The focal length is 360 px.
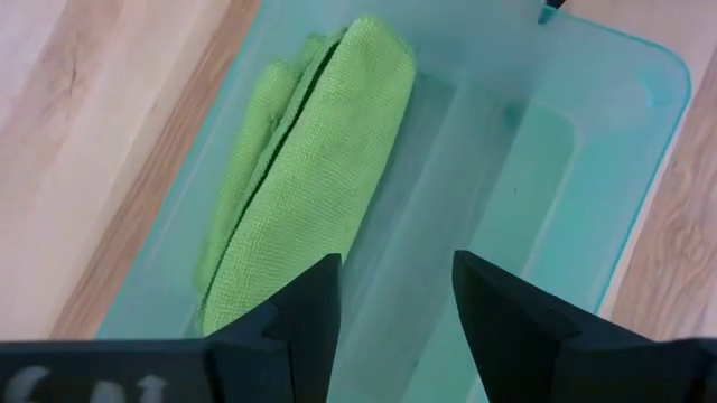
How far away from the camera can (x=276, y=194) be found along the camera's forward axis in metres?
0.16

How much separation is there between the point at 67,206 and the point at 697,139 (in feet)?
1.26

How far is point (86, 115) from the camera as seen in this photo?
0.23 m

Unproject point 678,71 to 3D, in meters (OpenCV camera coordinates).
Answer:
(0.191, -0.081, 0.217)

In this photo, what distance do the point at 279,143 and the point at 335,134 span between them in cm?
2.6

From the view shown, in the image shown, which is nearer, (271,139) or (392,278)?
(271,139)

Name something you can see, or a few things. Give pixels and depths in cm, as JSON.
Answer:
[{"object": "lime green towel", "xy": [303, 168], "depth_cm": 16.4}]

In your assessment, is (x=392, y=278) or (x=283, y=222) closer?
(x=283, y=222)

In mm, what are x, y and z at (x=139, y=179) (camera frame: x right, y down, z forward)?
(-138, -16, 224)

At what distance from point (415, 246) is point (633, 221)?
0.418 ft

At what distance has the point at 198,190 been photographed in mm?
221

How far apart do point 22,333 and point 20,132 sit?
0.412ft

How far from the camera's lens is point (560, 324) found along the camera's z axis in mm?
62

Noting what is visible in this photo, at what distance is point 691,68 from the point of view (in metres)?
0.22

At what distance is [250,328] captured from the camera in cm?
6.2

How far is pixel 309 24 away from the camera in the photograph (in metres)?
0.23

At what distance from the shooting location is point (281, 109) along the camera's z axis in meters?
0.17

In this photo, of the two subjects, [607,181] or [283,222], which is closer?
[283,222]
